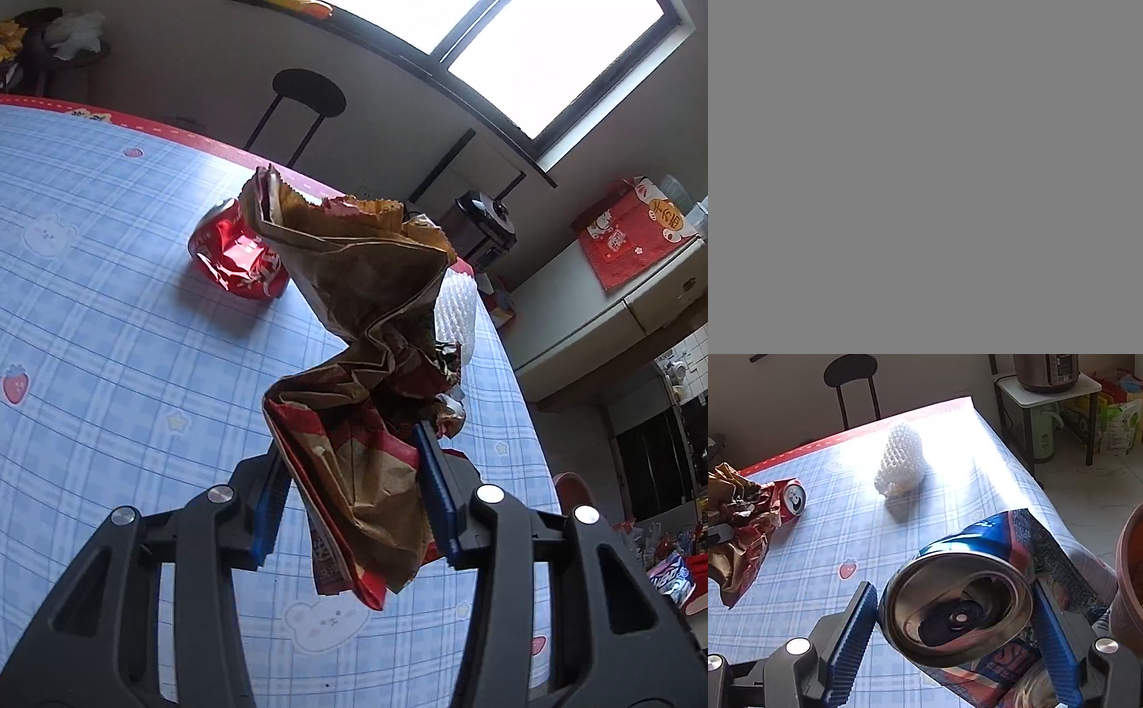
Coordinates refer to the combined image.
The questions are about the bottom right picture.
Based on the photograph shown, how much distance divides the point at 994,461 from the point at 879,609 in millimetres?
338

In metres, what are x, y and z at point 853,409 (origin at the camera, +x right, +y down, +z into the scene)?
(-0.353, -0.571, 1.391)

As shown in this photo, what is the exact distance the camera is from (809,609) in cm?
36.2

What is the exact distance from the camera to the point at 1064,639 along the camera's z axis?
0.251 feet

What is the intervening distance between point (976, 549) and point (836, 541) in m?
0.35

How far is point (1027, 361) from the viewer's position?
1.02m

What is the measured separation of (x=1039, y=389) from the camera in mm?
1090

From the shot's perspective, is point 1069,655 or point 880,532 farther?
point 880,532

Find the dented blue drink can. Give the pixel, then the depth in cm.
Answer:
[978, 614], 10.6 cm

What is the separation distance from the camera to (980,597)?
10.7cm

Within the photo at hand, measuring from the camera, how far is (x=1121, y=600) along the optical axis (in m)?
0.29

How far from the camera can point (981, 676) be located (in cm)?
11.3

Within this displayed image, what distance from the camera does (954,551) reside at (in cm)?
10.6

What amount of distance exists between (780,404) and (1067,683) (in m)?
1.56

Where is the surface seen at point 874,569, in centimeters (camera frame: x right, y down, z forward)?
(-6.2, 4.6, 37.5)

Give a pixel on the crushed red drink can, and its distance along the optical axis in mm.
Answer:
(790, 499), 474 mm

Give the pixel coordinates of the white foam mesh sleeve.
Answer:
(901, 463)

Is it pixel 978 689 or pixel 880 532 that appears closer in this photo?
pixel 978 689

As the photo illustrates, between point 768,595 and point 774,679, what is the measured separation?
38.7cm

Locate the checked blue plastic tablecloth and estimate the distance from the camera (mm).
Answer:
(851, 542), 417 mm

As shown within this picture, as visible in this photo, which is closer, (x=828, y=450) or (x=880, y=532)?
(x=880, y=532)
